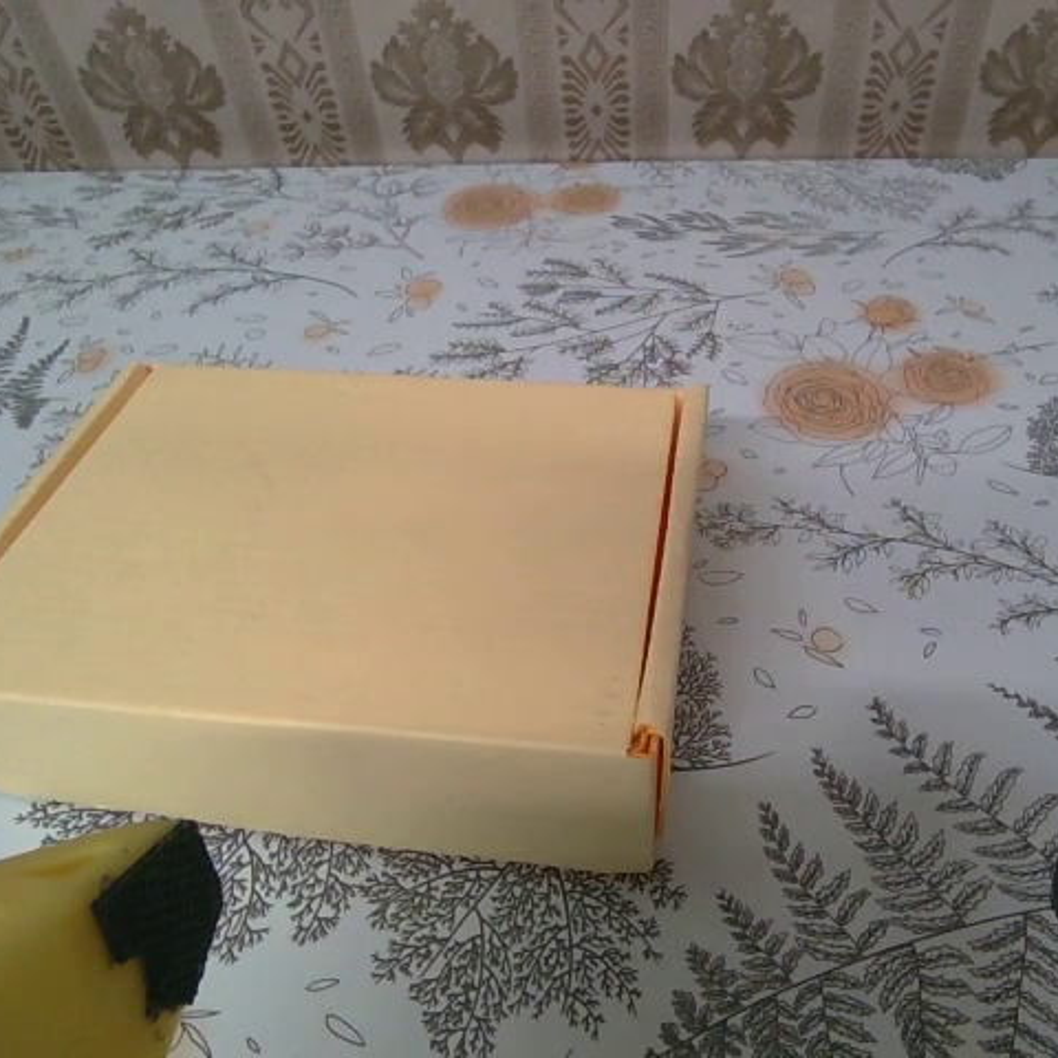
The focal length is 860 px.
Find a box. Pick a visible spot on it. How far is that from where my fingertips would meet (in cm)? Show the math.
Where the fingertips would meet: pixel (638, 856), depth ≈ 9.3 cm
Box: pixel (336, 585), depth ≈ 17.3 cm
Forward = object depth - fingertip depth = 17.3 - 9.3 = 8.0 cm
Right of the fingertips ≈ -6.0 cm
Down from the fingertips ≈ -2.4 cm
Total distance = √(forward² + right² + down²) = √(8.0² + (-6.0)² + (-2.4)²) = 10.3 cm
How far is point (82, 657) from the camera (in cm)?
16.3
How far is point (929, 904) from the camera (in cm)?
16.9
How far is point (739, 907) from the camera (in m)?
0.170
